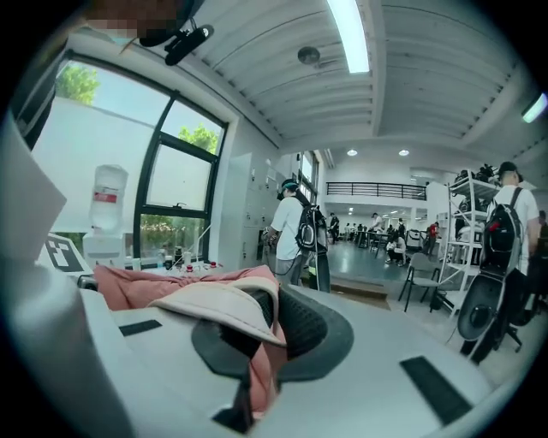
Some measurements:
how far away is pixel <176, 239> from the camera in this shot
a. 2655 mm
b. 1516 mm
b

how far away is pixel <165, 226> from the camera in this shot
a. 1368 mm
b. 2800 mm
a

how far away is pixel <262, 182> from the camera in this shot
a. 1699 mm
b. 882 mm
a

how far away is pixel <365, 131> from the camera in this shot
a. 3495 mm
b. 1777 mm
b

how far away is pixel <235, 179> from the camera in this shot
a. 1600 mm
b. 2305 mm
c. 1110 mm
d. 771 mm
a

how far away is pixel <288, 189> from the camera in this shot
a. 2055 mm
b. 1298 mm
b

